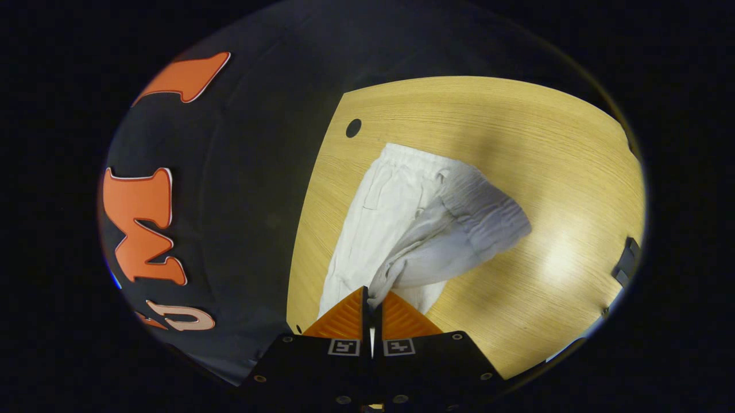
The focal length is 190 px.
the spot at pixel [378, 103] z distance from camera - 35 centimetres
closest to lens, the spot at pixel [399, 313] or the spot at pixel [525, 186] - the spot at pixel [399, 313]
closer to viewer the spot at pixel [406, 167] vs the spot at pixel [368, 93] - the spot at pixel [406, 167]
the spot at pixel [395, 180] distance to camera - 28 centimetres
the spot at pixel [356, 320] distance from lens - 9 centimetres
the spot at pixel [525, 186] → the spot at pixel [406, 167] length - 17 centimetres
